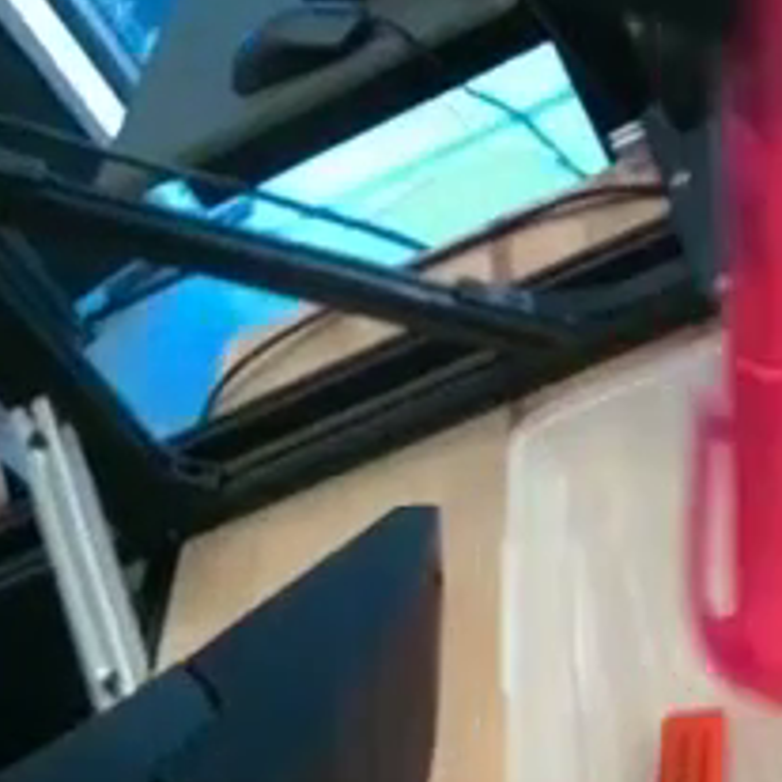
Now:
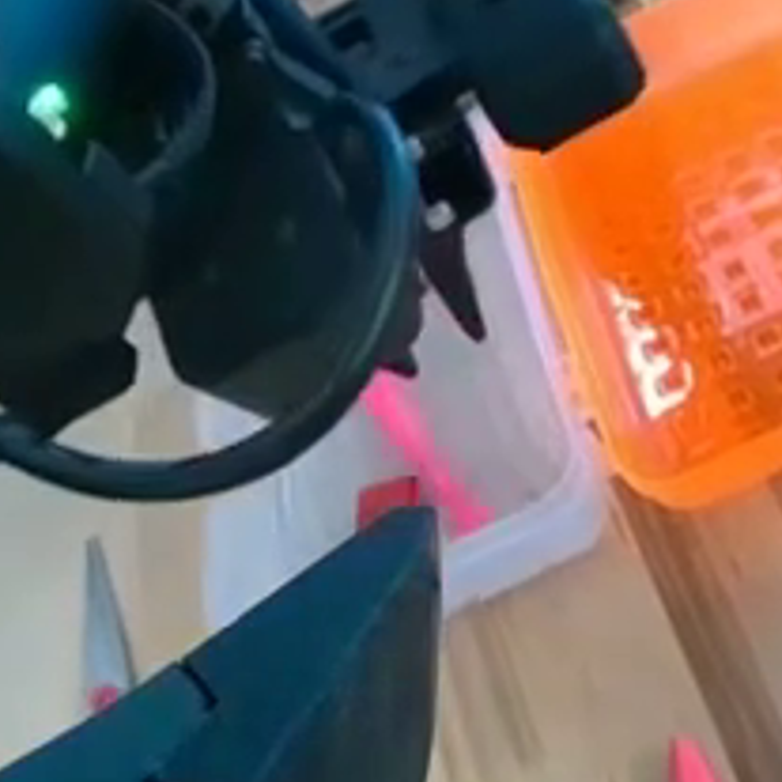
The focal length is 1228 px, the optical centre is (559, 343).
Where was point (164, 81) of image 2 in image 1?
moved
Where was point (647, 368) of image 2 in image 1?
out of view
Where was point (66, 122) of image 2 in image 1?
moved
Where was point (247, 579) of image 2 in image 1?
out of view
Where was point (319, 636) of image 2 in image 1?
on the gripper
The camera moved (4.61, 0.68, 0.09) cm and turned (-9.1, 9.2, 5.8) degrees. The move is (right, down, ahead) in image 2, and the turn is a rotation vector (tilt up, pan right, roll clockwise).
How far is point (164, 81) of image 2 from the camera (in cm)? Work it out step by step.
Match in image 1: it moved, so can't triangulate
Depth ~ 20.4 cm
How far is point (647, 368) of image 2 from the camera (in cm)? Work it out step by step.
Match in image 1: out of view, so can't triangulate
Depth ~ 41.1 cm
